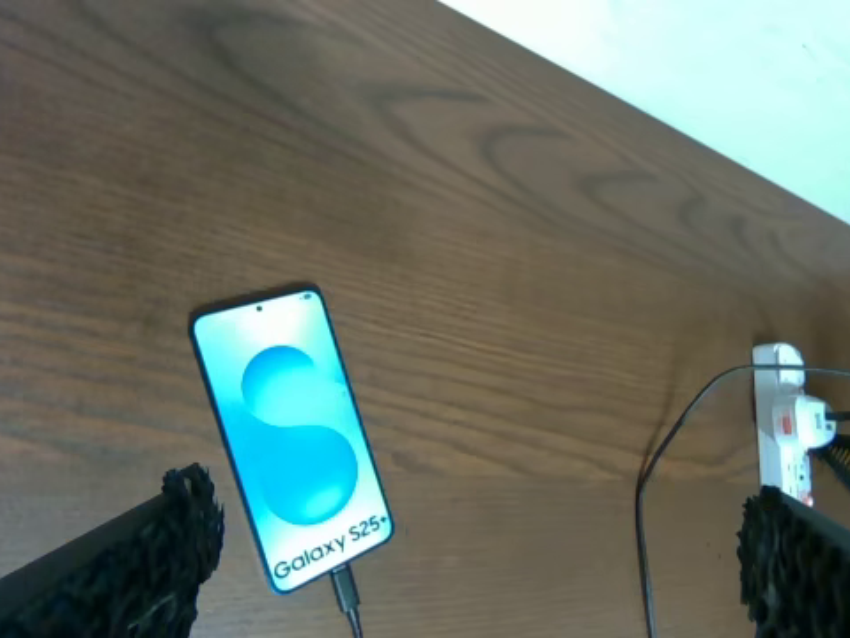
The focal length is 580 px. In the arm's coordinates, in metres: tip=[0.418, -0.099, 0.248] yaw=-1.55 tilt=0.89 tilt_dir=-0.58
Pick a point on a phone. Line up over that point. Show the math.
Phone: pixel (277, 383)
Going straight down, the gripper lands at: (196, 478)
Offset right in the image ≈ 0.034 m
Offset up in the image ≈ 0.051 m
Image right, in the arm's axes = (cos(yaw), sin(yaw)) = (cos(-1.55), sin(-1.55)) = (0.021, -1.000)
Image up, in the arm's axes = (-sin(yaw), cos(yaw)) = (1.000, 0.021)
Move = offset right × image right + offset up × image up = 0.034 × (0.021, -1.000) + 0.051 × (1.000, 0.021) = (0.052, -0.033) m
Target = tip + move = (0.418, -0.099) + (0.052, -0.033) = (0.470, -0.132) m
Distance to move = √(0.052² + (-0.033)²) = 0.062 m
Lined up before the move (within 0.02 m)? 0.062 ≥ 0.02, so no
